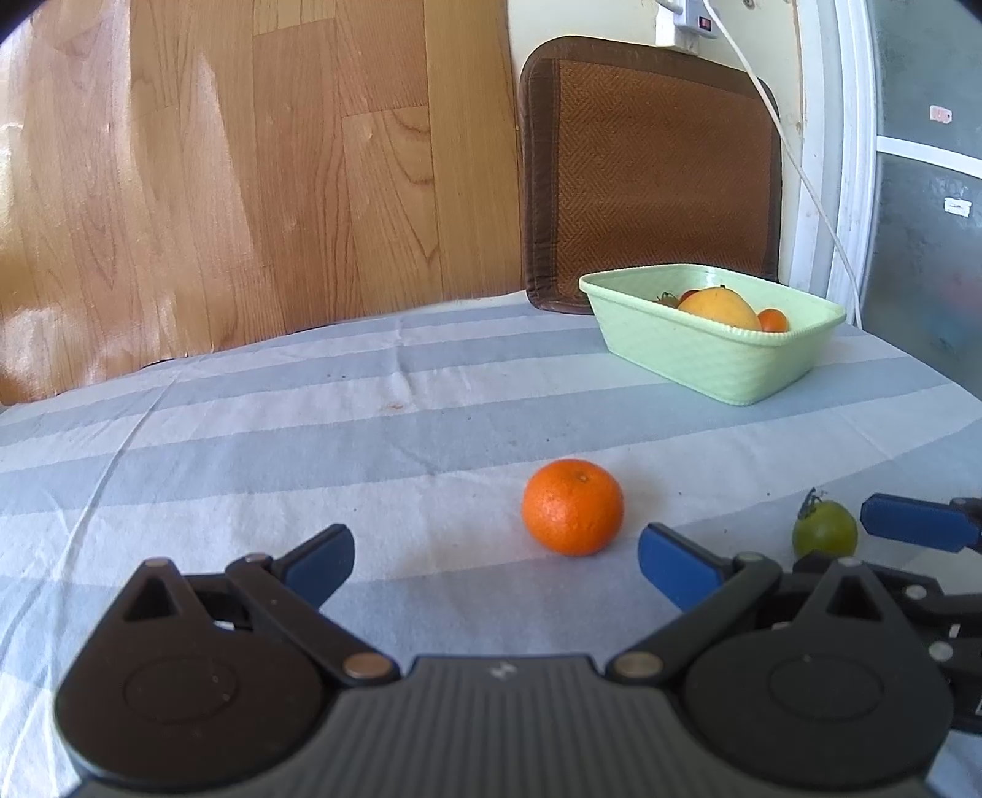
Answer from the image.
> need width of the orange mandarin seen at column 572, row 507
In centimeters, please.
Roughly 3.8cm
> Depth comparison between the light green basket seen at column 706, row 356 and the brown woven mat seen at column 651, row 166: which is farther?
The brown woven mat
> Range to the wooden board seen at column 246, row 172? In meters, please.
Roughly 0.363m
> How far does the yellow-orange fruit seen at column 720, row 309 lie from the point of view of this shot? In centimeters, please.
Roughly 25.0cm
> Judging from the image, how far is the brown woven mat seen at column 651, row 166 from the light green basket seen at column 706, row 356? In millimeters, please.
Roughly 327mm
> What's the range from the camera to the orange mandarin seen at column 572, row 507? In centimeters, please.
Roughly 15.6cm
